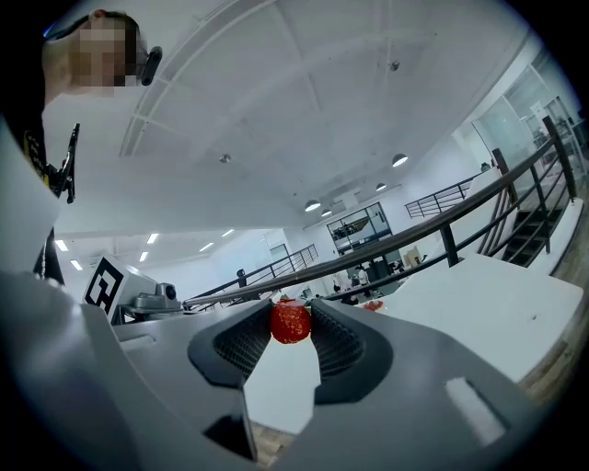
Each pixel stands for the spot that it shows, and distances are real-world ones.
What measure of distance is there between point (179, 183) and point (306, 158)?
334.6 cm

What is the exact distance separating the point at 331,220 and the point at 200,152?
6.883 m

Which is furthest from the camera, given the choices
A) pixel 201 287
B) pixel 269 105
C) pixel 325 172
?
pixel 201 287

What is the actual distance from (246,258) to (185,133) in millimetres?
5705

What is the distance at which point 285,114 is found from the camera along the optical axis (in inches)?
92.73

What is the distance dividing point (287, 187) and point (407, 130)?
471.0 centimetres

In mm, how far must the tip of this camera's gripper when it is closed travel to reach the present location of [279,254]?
6204

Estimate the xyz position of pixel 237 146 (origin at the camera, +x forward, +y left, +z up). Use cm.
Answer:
(259.7, 119.1, 185.3)

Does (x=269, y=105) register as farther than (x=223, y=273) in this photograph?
No

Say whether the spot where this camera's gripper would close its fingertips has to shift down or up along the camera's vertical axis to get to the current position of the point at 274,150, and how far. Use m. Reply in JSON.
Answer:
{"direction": "up", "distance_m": 2.094}

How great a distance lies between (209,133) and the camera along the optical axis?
2.020 metres

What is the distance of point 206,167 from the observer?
2.672m

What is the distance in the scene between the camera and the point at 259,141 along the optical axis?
107.33 inches

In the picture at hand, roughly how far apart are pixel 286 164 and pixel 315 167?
1.159m

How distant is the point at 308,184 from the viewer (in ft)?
17.133

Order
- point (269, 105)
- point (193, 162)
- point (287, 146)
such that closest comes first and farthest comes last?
point (269, 105)
point (193, 162)
point (287, 146)

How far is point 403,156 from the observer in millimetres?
3169

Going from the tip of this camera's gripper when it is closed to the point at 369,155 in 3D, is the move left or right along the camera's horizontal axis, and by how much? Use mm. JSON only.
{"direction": "right", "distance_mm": 3006}

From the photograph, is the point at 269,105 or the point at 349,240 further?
the point at 349,240

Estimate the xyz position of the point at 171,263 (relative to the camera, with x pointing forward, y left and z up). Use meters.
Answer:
(5.330, 5.830, -1.482)

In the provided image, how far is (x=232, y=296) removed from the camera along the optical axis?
114.4cm

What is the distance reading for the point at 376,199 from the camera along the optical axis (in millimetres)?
6922

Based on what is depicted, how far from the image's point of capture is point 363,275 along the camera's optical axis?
6.957 m

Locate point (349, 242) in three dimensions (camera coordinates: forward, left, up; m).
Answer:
(7.389, -3.106, -0.538)

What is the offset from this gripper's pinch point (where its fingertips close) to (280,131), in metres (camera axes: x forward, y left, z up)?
(2.581, 0.284, 2.321)

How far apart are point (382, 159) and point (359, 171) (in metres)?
1.198

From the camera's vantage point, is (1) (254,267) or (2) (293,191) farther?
(1) (254,267)
